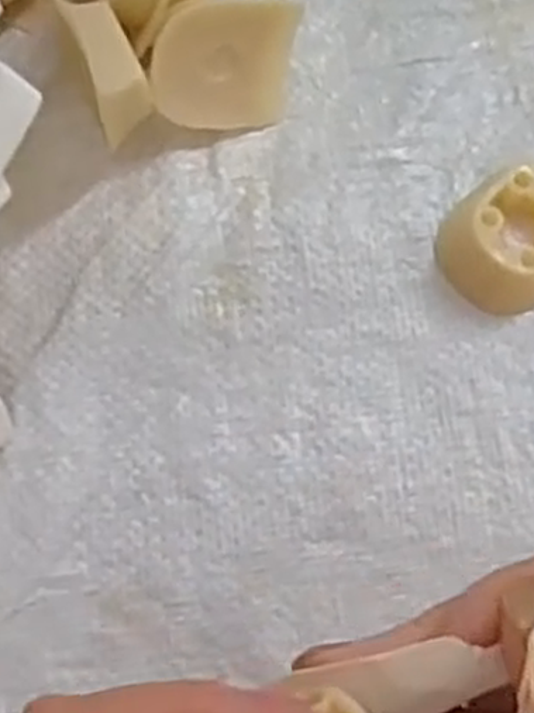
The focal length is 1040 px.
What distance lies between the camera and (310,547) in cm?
28.9

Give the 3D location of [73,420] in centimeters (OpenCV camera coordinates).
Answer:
(-5.6, 1.8, 29.4)

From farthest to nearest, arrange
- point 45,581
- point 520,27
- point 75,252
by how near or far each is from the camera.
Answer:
1. point 520,27
2. point 75,252
3. point 45,581

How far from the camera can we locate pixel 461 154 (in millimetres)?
328

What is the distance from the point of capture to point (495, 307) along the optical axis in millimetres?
309

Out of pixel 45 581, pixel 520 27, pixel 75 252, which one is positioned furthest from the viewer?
pixel 520 27

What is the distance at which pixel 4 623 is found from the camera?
0.277 m

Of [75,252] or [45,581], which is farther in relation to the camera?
[75,252]

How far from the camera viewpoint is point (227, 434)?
298mm

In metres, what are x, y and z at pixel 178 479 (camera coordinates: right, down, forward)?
(-0.025, 0.035, 0.293)

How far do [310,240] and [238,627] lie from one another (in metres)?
0.116

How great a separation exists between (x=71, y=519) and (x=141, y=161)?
0.112m

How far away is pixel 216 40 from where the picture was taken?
0.302 metres

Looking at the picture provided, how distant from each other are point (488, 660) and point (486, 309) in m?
0.136

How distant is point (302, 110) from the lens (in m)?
0.331

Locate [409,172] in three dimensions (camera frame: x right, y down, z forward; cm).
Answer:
(4.3, -5.7, 32.4)

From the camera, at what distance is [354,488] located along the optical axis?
0.967 ft

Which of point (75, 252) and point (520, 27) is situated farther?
point (520, 27)

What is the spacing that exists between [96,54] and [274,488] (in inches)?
5.15

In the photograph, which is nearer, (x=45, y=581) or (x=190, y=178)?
(x=45, y=581)

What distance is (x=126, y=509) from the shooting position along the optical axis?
11.39 inches

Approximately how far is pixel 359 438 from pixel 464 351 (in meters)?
0.041

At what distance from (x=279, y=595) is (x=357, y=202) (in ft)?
0.394
